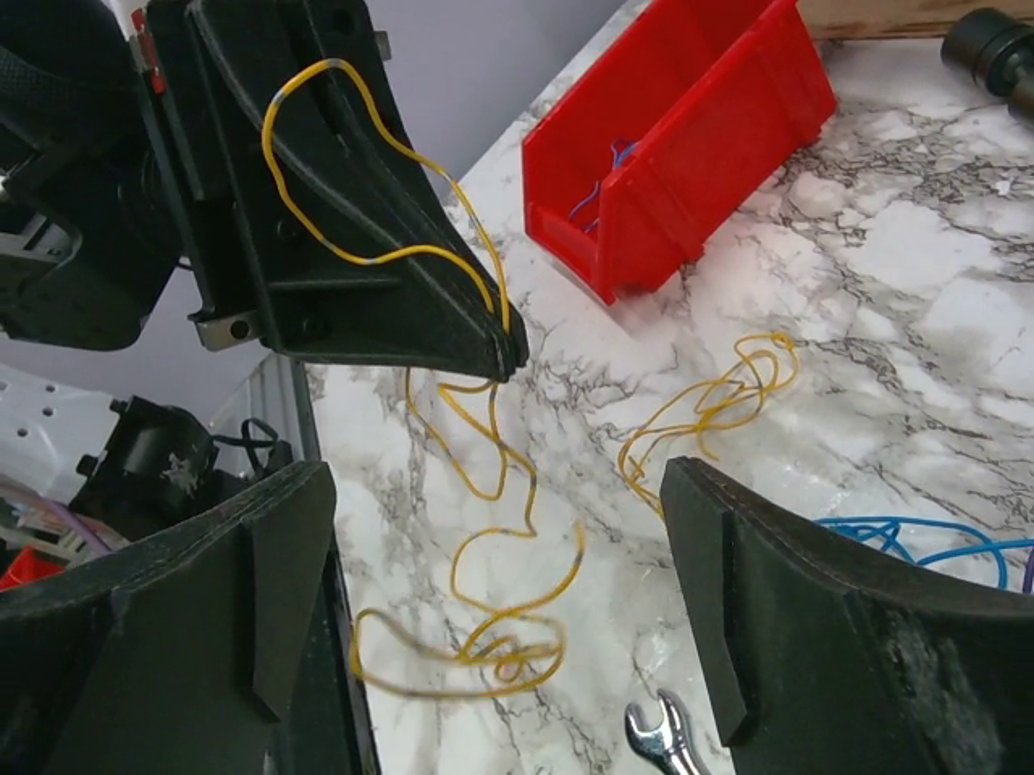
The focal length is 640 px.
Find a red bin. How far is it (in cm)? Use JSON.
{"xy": [679, 129], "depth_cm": 31.3}
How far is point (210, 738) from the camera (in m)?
0.089
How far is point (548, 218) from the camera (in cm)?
41.0
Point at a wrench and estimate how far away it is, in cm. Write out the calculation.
Pixel: (659, 733)
Opposite edges: (634, 750), (690, 730)
Apparent size = √((690 - 634)² + (750 - 730)²) = 59 px
Actual size ≈ 2.3 cm
Distance = focal length × actual size / apparent size = 640 × 2.3 / 59 = 24.9 cm
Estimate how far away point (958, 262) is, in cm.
26.2
